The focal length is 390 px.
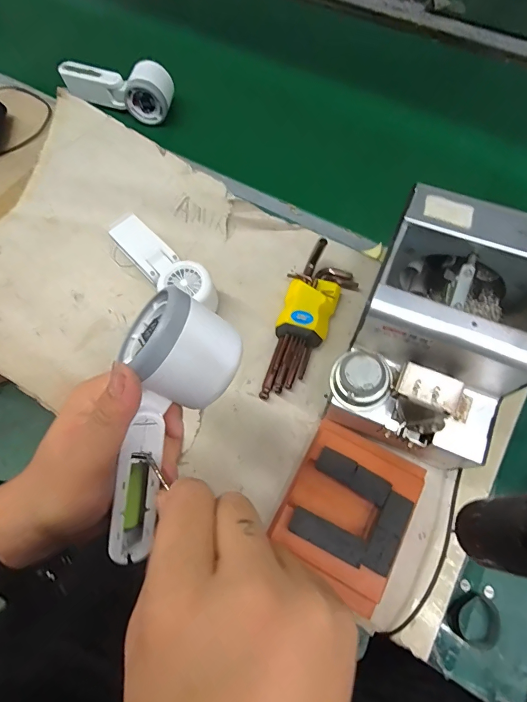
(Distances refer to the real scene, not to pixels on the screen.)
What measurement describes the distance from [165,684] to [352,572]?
211 mm

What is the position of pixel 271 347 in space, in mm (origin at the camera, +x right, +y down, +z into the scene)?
(8, -4, 426)

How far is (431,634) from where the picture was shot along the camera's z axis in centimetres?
31.9

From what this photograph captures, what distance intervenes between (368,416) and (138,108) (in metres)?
0.54

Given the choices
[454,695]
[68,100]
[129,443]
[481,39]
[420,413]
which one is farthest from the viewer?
[481,39]

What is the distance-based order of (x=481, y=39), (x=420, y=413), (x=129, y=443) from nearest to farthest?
(x=129, y=443) < (x=420, y=413) < (x=481, y=39)

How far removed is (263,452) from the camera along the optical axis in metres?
0.39

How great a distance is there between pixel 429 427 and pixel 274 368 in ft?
0.52

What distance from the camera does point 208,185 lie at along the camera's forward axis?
1.562 feet

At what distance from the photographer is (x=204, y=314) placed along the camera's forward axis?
21.8 centimetres

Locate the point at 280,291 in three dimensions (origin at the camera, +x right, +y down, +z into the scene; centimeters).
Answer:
(2.0, -6.8, 44.9)

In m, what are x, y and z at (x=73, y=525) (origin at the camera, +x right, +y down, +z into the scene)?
(-0.112, 0.102, 0.231)

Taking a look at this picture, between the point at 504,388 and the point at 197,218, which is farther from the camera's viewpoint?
the point at 197,218

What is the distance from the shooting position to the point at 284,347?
405mm

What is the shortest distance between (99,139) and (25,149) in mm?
157

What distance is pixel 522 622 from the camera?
32.1 centimetres

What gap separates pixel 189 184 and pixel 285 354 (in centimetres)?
24.7

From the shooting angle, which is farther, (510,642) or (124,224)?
(124,224)

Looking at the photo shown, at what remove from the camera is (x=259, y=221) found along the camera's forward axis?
1.557 ft

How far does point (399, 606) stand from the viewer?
0.33 metres

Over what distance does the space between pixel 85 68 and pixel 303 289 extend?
46.2cm

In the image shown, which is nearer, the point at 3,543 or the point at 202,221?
the point at 3,543

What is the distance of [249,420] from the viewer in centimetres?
39.7
